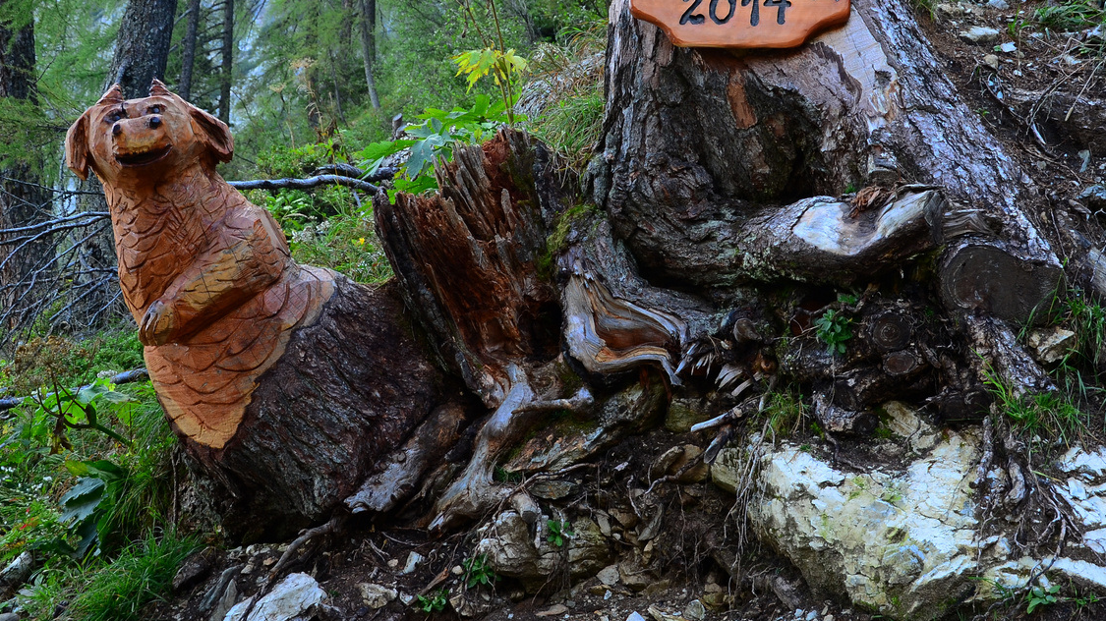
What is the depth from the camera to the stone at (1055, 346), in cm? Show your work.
Edges: (1027, 342), (1076, 342)
True span parallel to the image plane ≈ 16.0 cm
Apparent span = 1076 - 1027 = 49 px
Focal length ≈ 920 px
Depth = focal length · true span / apparent span = 920 · 16.0 / 49 = 300.4 cm
